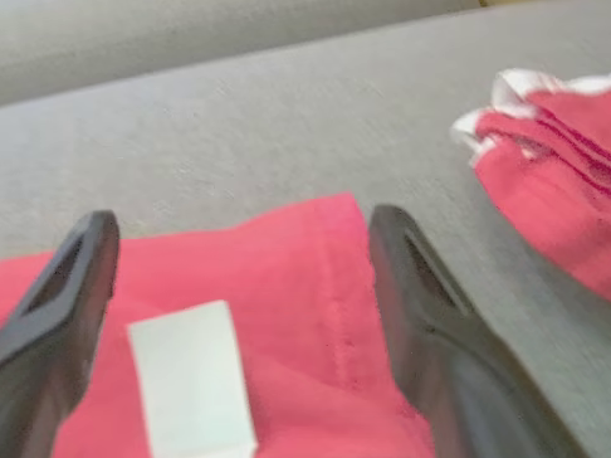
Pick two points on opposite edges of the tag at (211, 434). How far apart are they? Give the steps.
True size ≈ 2.4 cm
Opposite edges: (148, 441), (252, 430)
Size in pixels = √((252 − 148)² + (441 − 430)²) = 105 px
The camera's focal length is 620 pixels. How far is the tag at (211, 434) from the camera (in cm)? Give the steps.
Depth = focal length × true size / size in pixels = 620 × 2.4 / 105 = 14.2 cm
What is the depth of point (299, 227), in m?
0.196
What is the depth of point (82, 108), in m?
0.349
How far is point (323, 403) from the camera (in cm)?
14.8
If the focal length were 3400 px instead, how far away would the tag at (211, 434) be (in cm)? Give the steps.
Depth = focal length × true size / size in pixels = 3400 × 2.4 / 105 = 77.7 cm
